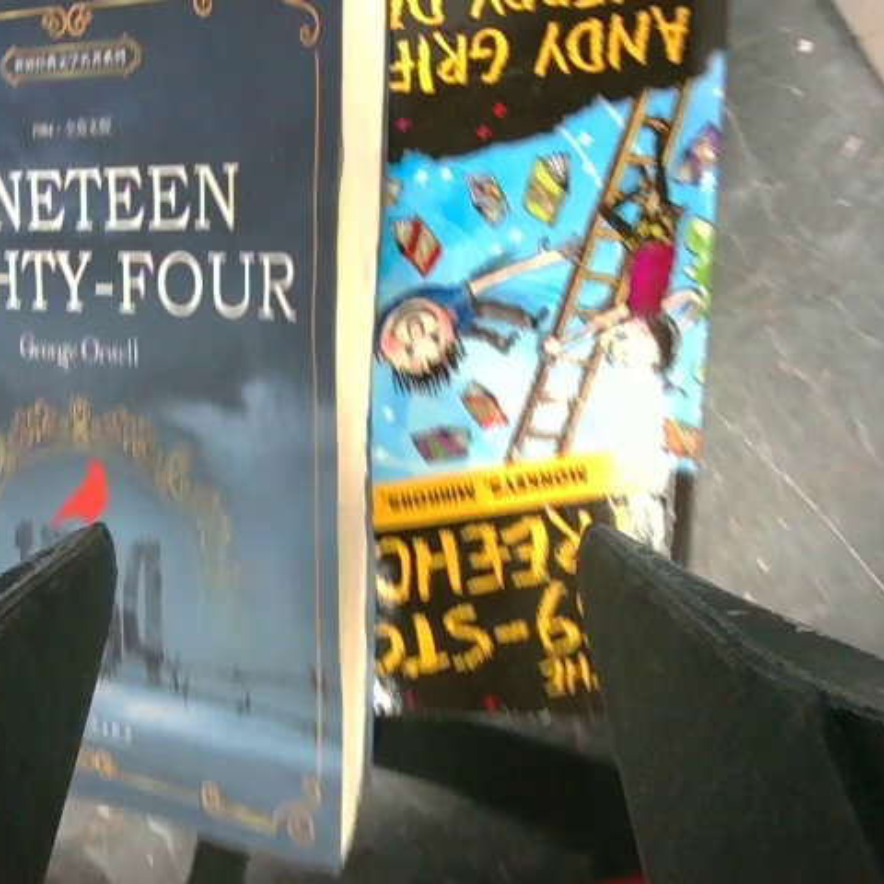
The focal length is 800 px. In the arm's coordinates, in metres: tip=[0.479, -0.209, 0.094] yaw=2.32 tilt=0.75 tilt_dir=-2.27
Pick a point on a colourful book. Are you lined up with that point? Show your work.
Colourful book: pixel (540, 369)
Where the gripper would land, going straight down: (364, 504)
Offset right in the image ~ 0.041 m
Offset up in the image ~ 0.030 m
Image right, in the arm's axes = (cos(yaw), sin(yaw)) = (cos(2.32), sin(2.32)) = (-0.681, 0.732)
Image up, in the arm's axes = (-sin(yaw), cos(yaw)) = (-0.732, -0.681)
Move = offset right * image right + offset up * image up = 0.041 * (-0.681, 0.732) + 0.030 * (-0.732, -0.681) = (-0.050, 0.010) m
New position = tip + move = (0.479, -0.209) + (-0.050, 0.010) = (0.429, -0.199) m
Distance to move = sqrt((-0.050)**2 + 0.010**2) = 0.051 m
Lined up (within 0.02 m)? 0.051 >= 0.02, so no
